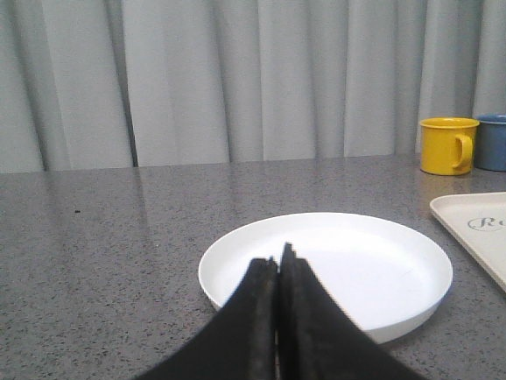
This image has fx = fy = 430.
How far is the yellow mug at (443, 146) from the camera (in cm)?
57.3
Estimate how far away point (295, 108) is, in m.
0.69
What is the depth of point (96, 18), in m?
0.65
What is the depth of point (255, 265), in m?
0.12
